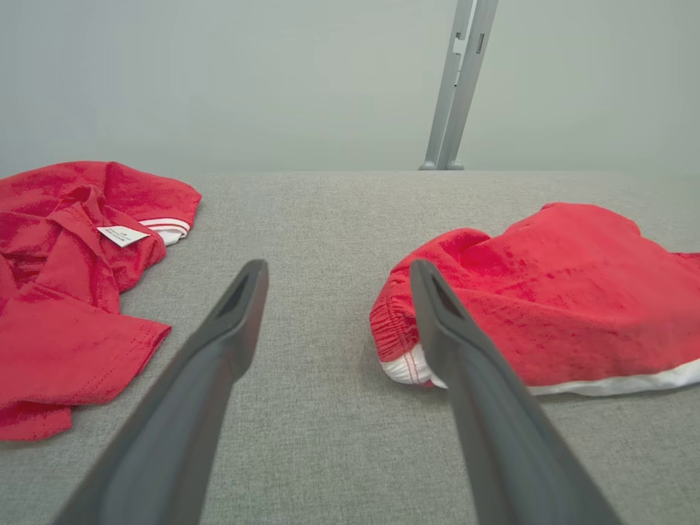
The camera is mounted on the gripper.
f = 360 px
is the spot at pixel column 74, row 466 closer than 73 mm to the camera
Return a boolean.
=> false
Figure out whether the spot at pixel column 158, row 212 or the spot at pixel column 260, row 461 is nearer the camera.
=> the spot at pixel column 260, row 461
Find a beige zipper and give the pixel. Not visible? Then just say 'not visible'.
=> not visible
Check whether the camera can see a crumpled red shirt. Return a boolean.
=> true
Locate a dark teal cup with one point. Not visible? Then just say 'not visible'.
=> not visible
